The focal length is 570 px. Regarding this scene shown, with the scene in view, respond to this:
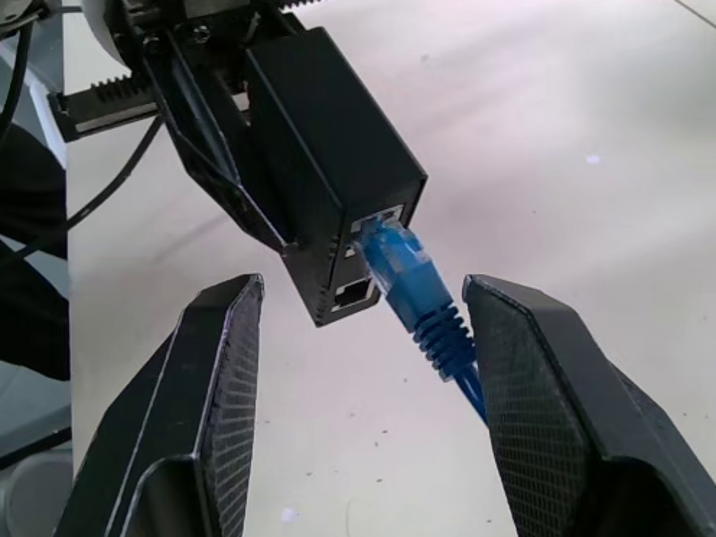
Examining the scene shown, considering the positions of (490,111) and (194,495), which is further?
(490,111)

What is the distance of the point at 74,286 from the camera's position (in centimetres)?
29.9

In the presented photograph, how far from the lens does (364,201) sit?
0.331ft

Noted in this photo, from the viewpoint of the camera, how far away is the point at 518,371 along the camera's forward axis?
0.078 metres

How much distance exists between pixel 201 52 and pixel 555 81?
0.229m

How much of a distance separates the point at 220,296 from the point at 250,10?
9.6 cm

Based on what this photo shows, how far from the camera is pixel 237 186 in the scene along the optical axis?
0.398 feet

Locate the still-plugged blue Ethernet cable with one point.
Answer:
[412, 289]

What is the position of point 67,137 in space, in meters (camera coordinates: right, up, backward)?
(-0.080, 0.036, -0.150)

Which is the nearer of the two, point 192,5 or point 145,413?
point 145,413

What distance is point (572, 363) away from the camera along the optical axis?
2.71 inches

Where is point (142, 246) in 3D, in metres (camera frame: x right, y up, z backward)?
(-0.116, 0.012, -0.298)

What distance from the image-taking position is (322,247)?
0.368ft

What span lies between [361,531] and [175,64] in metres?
0.166

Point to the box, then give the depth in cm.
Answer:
(328, 163), 10.3 cm

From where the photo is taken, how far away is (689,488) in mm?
58

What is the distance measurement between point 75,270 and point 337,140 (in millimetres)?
251

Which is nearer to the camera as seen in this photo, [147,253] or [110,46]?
[110,46]

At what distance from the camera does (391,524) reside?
0.661ft
